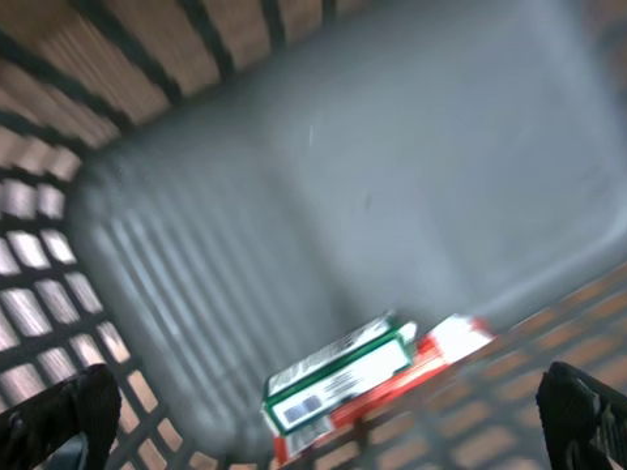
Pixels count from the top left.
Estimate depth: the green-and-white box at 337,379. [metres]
0.257 metres.
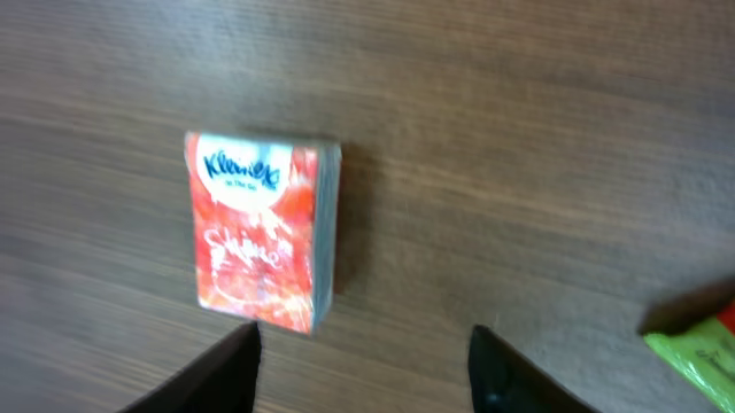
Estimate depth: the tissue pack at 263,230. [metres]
0.133 metres.
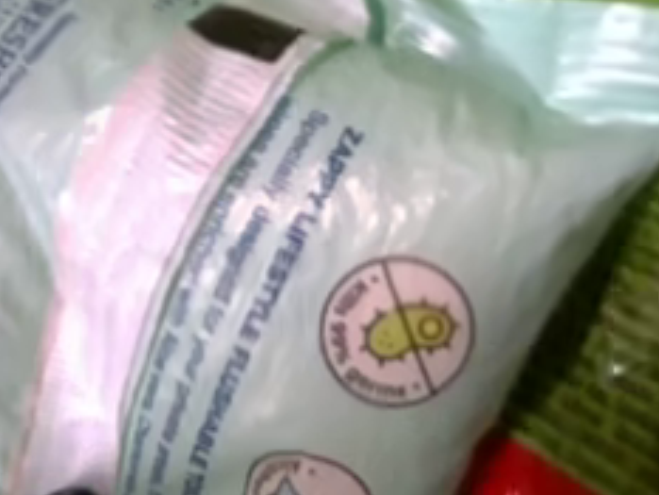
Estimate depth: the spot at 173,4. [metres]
0.100 metres.
